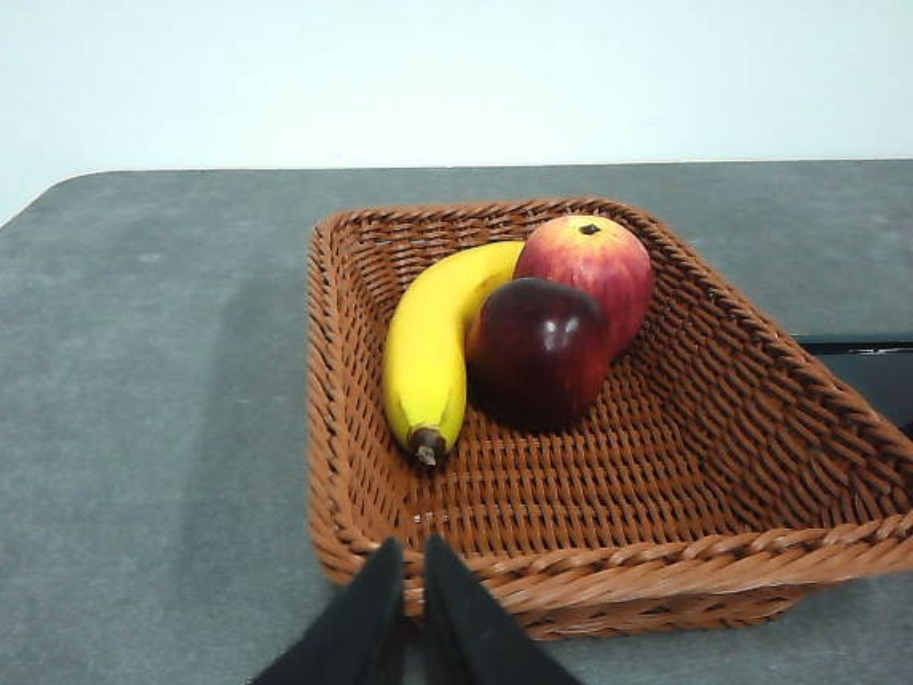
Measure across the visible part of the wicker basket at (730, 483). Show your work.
True size: about 19.2 cm
Opposite edges: (309, 424), (874, 411)
Apparent size = sqrt((874 - 309)^2 + (424 - 411)^2) = 565 px
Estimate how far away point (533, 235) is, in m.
0.366
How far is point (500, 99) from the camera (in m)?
0.690
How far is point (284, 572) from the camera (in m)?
0.272
